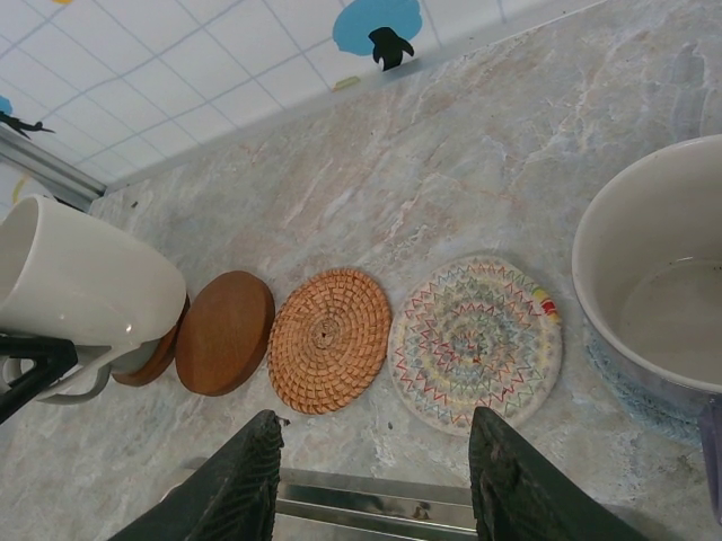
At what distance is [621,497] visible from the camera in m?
0.20

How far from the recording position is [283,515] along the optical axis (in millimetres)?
282

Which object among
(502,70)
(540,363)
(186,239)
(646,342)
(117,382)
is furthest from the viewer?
(186,239)

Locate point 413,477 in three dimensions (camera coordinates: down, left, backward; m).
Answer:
(0.117, -0.027, -0.249)

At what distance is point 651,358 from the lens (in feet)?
0.67

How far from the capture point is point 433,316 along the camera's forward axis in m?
0.28

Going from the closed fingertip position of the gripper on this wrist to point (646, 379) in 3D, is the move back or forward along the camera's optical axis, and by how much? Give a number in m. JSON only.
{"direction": "forward", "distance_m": 0.058}

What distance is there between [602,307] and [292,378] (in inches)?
8.32

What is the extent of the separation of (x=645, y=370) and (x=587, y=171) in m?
0.17

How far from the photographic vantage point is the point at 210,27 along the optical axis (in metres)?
0.44

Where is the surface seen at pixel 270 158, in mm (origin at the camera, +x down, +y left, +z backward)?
(-119, 100, -465)

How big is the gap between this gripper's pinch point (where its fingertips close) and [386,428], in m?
0.19

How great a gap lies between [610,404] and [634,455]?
0.95 inches

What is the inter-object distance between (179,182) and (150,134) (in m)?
0.11

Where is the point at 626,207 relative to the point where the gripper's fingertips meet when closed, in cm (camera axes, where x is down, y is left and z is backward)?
(-5.9, -9.7, -7.2)

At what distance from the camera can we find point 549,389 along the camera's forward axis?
0.731 ft

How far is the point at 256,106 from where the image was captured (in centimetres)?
52.9

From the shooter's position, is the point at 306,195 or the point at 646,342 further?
the point at 306,195

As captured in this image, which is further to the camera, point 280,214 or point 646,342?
point 280,214

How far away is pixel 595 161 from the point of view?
10.56 inches

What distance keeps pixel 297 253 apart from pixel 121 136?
0.41m

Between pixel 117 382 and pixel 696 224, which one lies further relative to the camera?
pixel 117 382

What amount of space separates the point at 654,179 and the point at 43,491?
0.57m

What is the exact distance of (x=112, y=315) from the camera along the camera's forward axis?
0.27 metres

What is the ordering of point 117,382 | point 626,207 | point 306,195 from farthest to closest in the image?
point 117,382
point 306,195
point 626,207

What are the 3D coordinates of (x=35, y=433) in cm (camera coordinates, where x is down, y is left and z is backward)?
(18.4, 37.3, -49.4)

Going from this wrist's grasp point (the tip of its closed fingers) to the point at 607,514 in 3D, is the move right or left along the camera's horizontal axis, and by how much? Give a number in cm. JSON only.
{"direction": "right", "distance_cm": 2.9}
